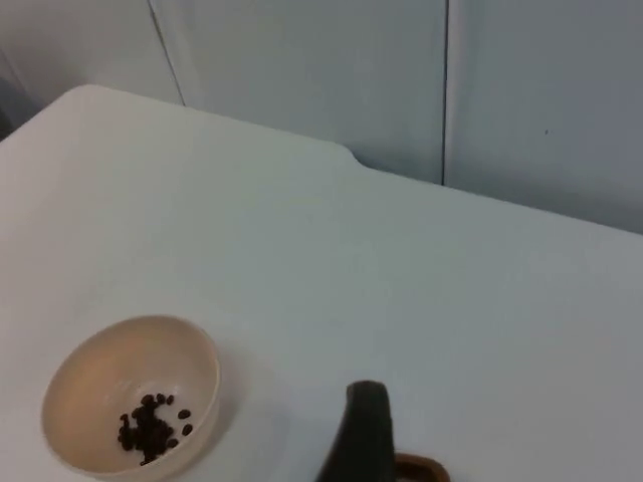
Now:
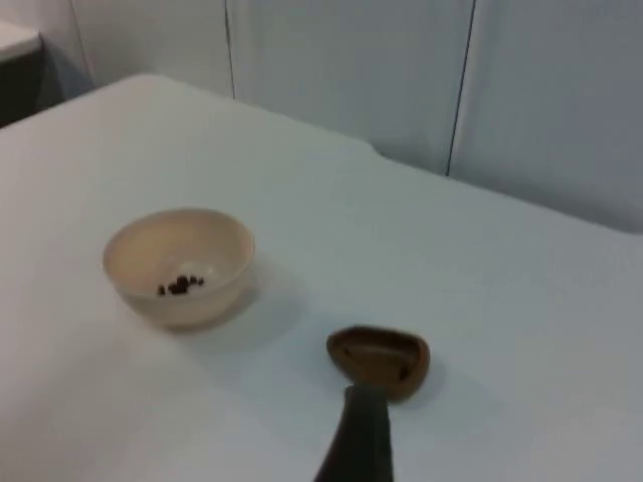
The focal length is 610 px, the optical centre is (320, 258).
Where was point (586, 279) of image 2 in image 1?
[628, 321]
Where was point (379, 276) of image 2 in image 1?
[378, 354]
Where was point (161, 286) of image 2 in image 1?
[123, 415]
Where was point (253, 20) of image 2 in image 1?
[184, 18]
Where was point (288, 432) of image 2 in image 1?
out of view
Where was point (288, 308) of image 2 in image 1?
[276, 423]
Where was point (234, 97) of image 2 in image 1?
[184, 104]
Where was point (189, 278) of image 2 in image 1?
[156, 397]
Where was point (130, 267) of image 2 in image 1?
[80, 409]
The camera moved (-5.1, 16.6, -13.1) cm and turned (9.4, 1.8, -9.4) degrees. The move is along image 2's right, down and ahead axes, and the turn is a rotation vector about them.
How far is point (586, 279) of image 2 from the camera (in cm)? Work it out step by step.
In image 1: (628, 321)
Lens distortion: small
Corrected for the turn = (628, 321) rotated by (-9.4, -1.8, 9.4) degrees = (592, 472)
Shift in y = 472 − 279 = 193 px
Pixels from centre = 472 − 258 = 214 px
Depth = (focal length × move down − pixels from centre × move ahead) / shift = (610 × 16.6 − 214 × (-13.1)) / 193 = (10126 − (-2803.4)) / 193 = 12929.4 / 193 = 67.0 cm
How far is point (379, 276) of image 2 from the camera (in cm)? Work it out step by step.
In image 1: (378, 354)
Lens distortion: small
Corrected for the turn = (378, 354) rotated by (-9.4, -1.8, 9.4) degrees = (335, 467)
Shift in y = 467 − 276 = 191 px
Pixels from centre = 467 − 258 = 209 px
Depth = (focal length × move down − pixels from centre × move ahead) / shift = (610 × 16.6 − 209 × (-13.1)) / 191 = (10126 − (-2737.9)) / 191 = 12863.9 / 191 = 67.4 cm
